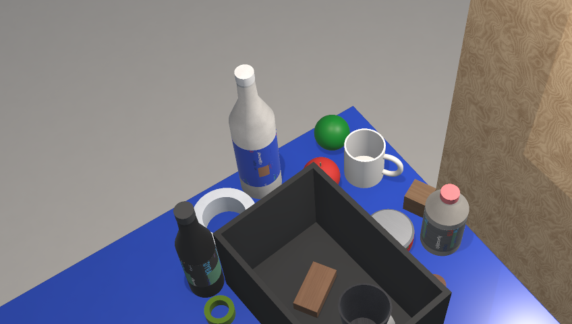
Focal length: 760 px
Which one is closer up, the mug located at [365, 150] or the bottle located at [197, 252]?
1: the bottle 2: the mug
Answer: 1
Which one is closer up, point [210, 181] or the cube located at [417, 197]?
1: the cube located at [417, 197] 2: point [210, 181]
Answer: 1
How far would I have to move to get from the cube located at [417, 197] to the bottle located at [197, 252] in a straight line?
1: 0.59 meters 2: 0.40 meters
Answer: 2
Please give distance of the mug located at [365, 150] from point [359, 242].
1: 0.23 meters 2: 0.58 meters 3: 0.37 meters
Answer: 1
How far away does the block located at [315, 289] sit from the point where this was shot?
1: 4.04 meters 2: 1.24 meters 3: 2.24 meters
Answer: 2
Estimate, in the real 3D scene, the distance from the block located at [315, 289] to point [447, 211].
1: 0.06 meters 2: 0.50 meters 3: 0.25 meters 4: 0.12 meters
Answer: 3
